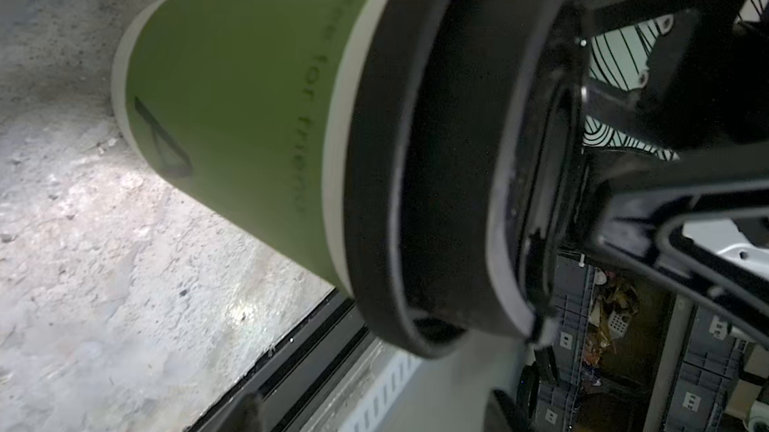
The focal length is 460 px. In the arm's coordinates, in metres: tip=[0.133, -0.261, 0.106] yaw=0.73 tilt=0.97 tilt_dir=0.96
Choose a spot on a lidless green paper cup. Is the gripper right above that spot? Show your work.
Lidless green paper cup: pixel (237, 64)
Going straight down, the gripper lands at: (115, 267)
Gap right in the picture ≈ 0.001 m
Gap up in the picture ≈ 0.065 m
Picture right, in the arm's axes = (cos(yaw), sin(yaw)) = (cos(0.73), sin(0.73)) = (0.745, 0.667)
Picture up, in the arm's axes = (-sin(yaw), cos(yaw)) = (-0.667, 0.745)
Move = gap right * picture right + gap up * picture up = 0.001 * (0.745, 0.667) + 0.065 * (-0.667, 0.745) = (-0.043, 0.049) m
Goal = tip + move = (0.133, -0.261) + (-0.043, 0.049) = (0.090, -0.212) m
Length of the move = sqrt((-0.043)^2 + 0.049^2) = 0.065 m
Lined up (within 0.02 m)? 0.065 >= 0.02, so no
